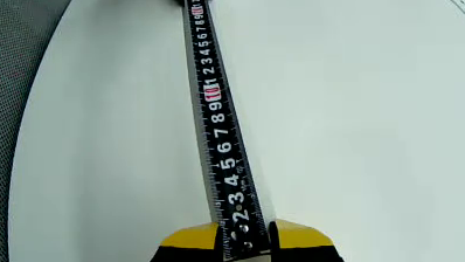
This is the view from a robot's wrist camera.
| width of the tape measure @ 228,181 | 2.6 cm |
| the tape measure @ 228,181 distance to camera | 13.1 cm |
